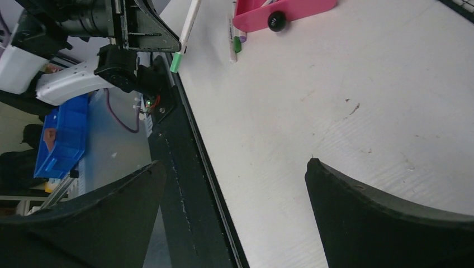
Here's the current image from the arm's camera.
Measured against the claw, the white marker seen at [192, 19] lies left.
